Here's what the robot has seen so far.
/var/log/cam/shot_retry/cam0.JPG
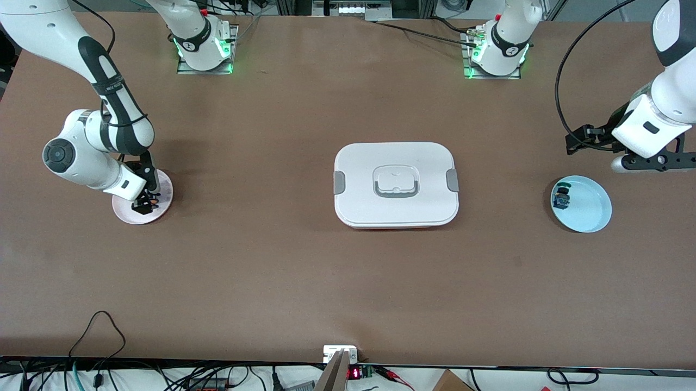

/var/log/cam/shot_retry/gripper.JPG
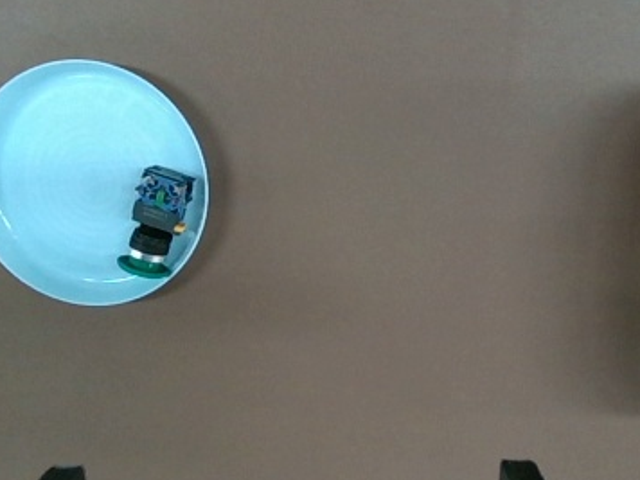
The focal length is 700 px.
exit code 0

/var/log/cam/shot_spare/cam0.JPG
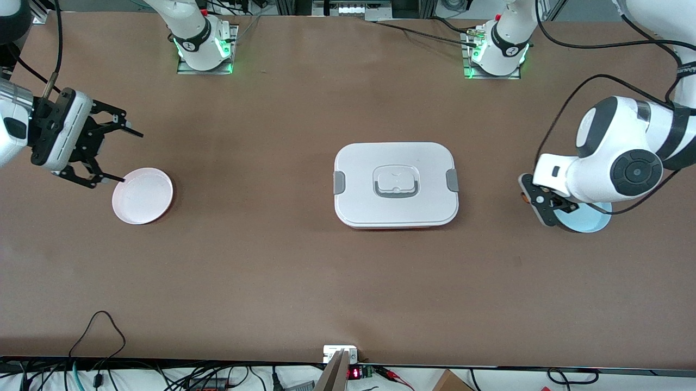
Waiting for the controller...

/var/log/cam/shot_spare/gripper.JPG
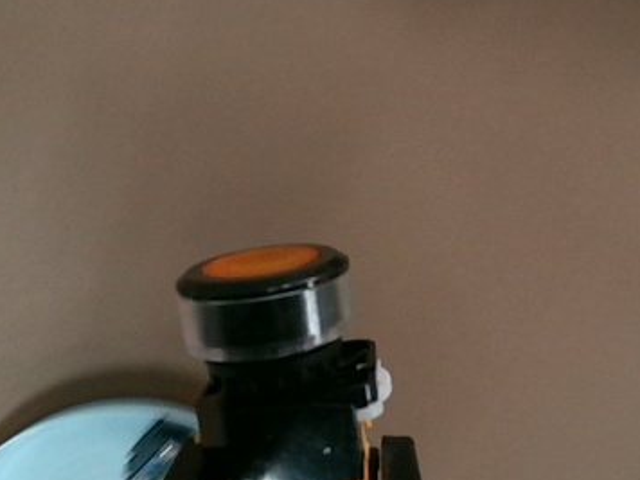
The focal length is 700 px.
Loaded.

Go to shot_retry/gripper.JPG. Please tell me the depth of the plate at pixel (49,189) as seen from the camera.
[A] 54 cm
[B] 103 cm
A
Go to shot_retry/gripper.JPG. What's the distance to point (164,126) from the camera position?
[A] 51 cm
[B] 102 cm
A
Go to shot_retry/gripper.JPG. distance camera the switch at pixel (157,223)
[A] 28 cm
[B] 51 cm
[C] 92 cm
B
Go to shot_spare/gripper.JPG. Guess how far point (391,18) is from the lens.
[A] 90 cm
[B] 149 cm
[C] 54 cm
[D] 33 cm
D
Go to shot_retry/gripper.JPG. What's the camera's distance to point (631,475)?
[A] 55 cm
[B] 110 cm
A
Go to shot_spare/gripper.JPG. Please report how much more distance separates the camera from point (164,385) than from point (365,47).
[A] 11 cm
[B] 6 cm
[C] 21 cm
B
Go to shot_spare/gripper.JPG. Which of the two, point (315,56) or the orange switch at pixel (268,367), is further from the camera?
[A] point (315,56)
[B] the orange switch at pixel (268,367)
A
